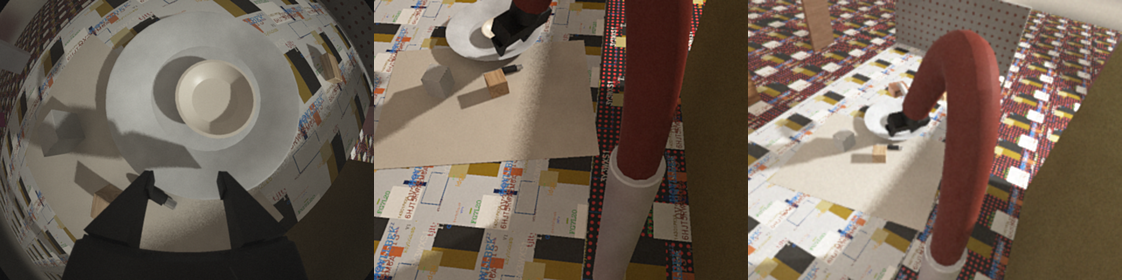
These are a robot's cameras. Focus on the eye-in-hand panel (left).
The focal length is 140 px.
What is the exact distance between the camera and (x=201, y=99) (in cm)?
13.2

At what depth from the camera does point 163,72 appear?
0.136 meters

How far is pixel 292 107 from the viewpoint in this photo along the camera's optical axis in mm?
118

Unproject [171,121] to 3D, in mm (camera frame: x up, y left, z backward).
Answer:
(18, 15, -138)

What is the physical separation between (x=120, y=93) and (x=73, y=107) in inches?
3.53

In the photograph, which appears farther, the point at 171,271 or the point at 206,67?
the point at 206,67

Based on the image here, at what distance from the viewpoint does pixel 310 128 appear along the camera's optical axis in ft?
0.450

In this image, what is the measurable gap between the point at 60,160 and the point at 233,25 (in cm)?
29.6

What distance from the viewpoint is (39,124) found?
15.0 centimetres

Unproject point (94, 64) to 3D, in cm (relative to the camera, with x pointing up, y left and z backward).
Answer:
(10.3, 12.6, -14.2)

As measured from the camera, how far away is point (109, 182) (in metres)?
0.147

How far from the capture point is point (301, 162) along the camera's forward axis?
0.458 feet

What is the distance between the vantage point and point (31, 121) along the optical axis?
15.2 centimetres

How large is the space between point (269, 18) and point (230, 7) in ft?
0.211

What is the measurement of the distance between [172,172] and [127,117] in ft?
0.228

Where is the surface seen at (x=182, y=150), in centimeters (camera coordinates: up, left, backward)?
(-1.1, 0.5, -13.7)

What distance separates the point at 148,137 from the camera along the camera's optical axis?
13.3 centimetres

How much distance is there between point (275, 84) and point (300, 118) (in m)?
0.060

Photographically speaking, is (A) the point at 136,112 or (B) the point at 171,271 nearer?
(B) the point at 171,271

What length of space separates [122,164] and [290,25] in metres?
0.329
